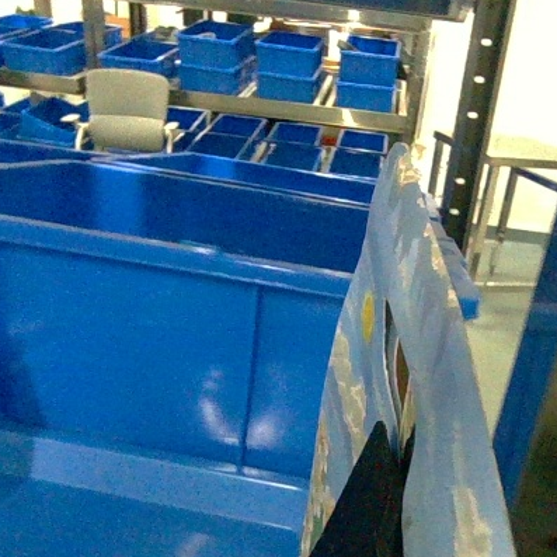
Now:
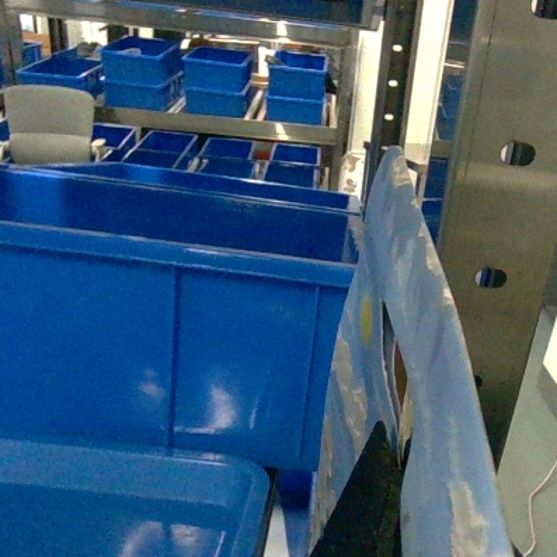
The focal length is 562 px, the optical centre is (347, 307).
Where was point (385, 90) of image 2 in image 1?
[470, 86]
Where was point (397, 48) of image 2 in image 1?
[487, 42]
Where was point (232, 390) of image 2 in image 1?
[305, 413]
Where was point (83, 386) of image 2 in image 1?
[159, 398]
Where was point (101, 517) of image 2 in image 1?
[172, 533]
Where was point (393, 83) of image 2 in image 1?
[480, 79]
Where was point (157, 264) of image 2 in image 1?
[239, 280]
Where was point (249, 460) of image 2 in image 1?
hidden
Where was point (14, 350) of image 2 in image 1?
[94, 358]
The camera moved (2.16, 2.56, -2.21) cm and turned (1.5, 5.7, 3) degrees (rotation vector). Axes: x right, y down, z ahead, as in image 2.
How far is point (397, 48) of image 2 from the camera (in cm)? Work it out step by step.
In image 1: (487, 42)
Lens distortion: small
Corrected for the turn = (487, 42) rotated by (-1.5, -5.7, -3) degrees = (414, 59)
Parallax in x = 414 − 397 = 17 px
Pixels from centre = 414 − 347 = 67 px
Depth = (focal length × move right − pixels from centre × move ahead) ÷ parallax = (562 × 2.16 − 67 × (-2.21)) ÷ 17 = (1213.92 − (-148.07)) ÷ 17 = 1361.99 ÷ 17 = 80.1 cm
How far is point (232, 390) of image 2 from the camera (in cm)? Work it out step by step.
In image 1: (305, 413)
Lens distortion: small
Corrected for the turn = (305, 413) rotated by (-1.5, -5.7, -3) degrees = (254, 433)
Parallax in y = 433 − 390 = 43 px
Pixels from centre = 433 − 307 = 126 px
Depth = (focal length × move down − pixels from centre × move ahead) ÷ parallax = (562 × 2.56 − 126 × (-2.21)) ÷ 43 = (1438.72 − (-278.46)) ÷ 43 = 1717.18 ÷ 43 = 39.9 cm
